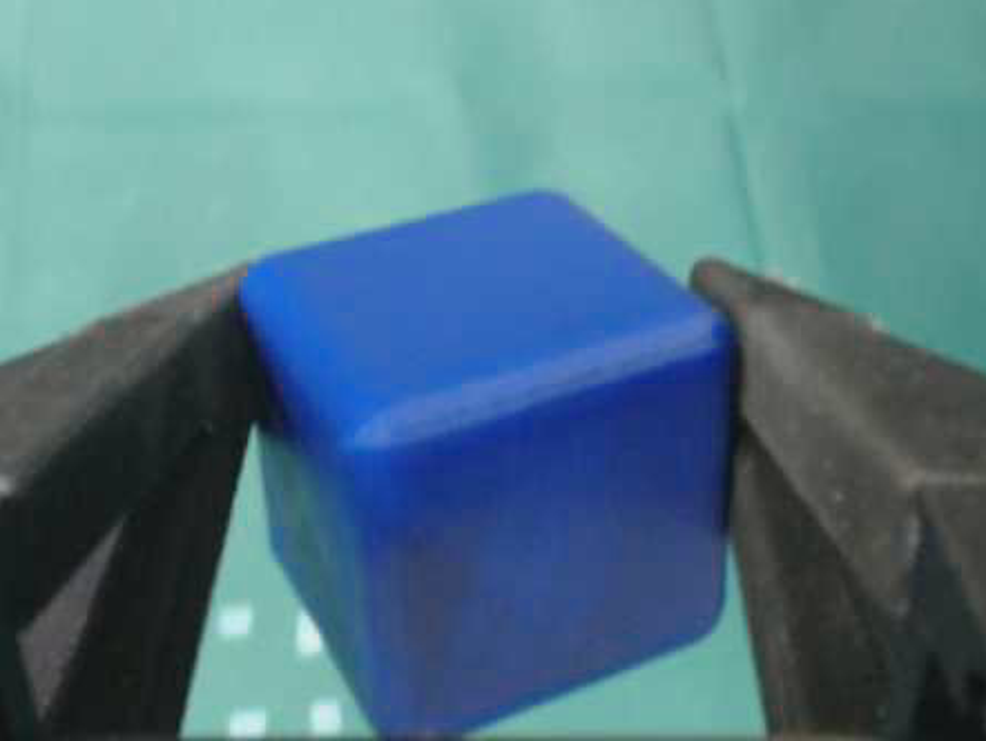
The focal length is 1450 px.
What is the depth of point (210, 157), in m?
0.44
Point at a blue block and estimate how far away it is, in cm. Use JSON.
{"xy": [500, 434], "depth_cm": 12.8}
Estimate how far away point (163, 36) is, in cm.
46.0
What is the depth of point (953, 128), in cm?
48.6
